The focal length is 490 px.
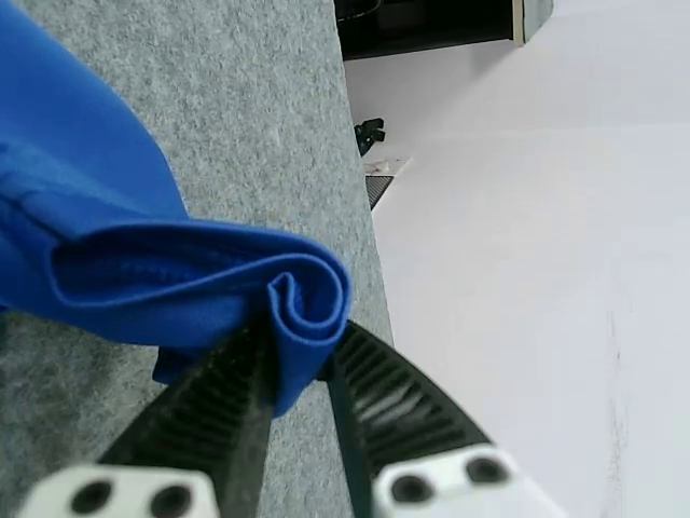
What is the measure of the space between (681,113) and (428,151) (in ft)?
2.20

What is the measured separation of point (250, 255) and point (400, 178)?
1.36 metres

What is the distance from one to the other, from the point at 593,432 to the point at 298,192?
51.0cm

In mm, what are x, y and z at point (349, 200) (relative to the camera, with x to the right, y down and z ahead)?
(9, -46, 416)

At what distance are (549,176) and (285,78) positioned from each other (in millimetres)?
1023

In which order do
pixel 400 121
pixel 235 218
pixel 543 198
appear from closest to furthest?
pixel 235 218 → pixel 543 198 → pixel 400 121

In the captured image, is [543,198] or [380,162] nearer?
[543,198]

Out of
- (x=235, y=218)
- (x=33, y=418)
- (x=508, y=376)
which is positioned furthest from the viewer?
(x=508, y=376)

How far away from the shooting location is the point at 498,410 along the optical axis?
67.8 centimetres

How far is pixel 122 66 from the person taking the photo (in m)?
0.22

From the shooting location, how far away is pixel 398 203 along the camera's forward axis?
130.8cm

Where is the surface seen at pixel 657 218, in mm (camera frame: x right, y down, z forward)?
(605, -68, 938)

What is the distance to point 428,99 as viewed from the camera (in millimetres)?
1697

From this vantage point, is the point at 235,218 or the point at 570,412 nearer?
the point at 235,218

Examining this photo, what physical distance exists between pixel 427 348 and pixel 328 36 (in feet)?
1.84

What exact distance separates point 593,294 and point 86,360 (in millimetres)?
800

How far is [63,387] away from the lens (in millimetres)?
209

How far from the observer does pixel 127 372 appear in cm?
23.7

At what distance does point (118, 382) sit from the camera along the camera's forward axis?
0.23 m

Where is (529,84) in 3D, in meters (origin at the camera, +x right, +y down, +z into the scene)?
(0.584, -0.520, 1.511)

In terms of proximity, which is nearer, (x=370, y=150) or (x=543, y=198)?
(x=543, y=198)

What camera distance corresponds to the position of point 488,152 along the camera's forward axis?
142.1 cm

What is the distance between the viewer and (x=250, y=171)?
0.30m
